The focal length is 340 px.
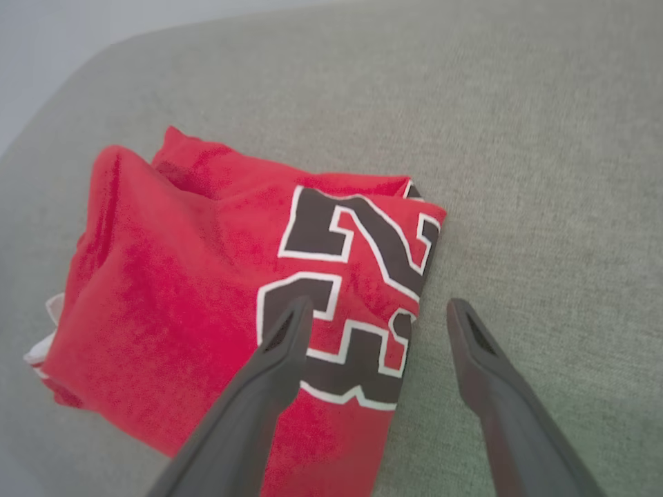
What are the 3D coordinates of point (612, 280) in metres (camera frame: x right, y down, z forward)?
(0.121, 0.014, 0.132)

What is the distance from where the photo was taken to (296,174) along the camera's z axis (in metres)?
0.195

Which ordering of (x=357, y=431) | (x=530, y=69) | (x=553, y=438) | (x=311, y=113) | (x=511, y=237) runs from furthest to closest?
(x=311, y=113)
(x=530, y=69)
(x=511, y=237)
(x=357, y=431)
(x=553, y=438)

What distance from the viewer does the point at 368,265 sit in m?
0.132

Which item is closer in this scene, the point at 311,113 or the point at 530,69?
the point at 530,69

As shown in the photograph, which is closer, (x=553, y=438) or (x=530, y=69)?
(x=553, y=438)

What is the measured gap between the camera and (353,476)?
127mm

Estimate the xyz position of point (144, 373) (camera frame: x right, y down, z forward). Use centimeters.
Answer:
(-8.1, 5.5, 15.9)

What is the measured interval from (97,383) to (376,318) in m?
0.131

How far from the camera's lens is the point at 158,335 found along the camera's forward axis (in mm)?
160

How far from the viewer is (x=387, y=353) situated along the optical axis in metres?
0.127

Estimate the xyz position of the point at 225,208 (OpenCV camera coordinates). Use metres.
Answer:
(-0.050, -0.019, 0.173)

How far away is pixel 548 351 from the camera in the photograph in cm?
13.2

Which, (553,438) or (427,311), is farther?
(427,311)

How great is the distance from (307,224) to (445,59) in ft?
0.580

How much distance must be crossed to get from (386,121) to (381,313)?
14.0 cm

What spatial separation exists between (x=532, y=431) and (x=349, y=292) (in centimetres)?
7.5

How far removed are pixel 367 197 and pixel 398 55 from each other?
0.527 feet

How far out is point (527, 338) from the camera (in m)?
0.137

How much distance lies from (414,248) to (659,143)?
0.456 feet

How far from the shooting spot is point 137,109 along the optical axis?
1.181 feet

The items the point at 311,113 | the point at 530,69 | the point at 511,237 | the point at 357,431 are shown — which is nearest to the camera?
the point at 357,431

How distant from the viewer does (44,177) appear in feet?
1.228
